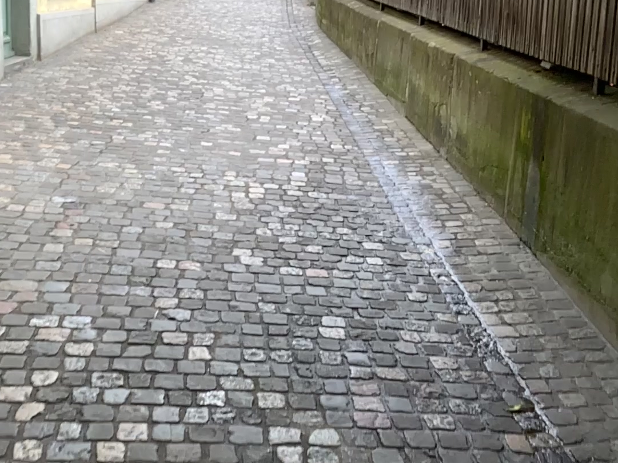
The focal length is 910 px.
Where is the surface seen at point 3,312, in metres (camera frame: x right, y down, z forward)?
(-1.09, 0.29, 3.20)

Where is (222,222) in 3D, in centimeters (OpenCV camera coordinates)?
(-42, -4, 437)

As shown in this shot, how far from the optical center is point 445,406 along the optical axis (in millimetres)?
2886

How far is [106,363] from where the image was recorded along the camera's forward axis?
9.58 feet

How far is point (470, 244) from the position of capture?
437 cm

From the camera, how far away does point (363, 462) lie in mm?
2547

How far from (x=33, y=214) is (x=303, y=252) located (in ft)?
4.23

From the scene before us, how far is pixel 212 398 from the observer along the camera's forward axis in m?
2.78

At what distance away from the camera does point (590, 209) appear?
356 centimetres

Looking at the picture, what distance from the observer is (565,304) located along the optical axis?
3.67 m

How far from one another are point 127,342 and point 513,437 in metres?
1.28

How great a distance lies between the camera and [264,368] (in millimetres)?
2999

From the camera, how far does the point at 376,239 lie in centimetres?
433

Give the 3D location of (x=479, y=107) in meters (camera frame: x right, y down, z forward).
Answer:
(0.93, -0.68, 5.03)
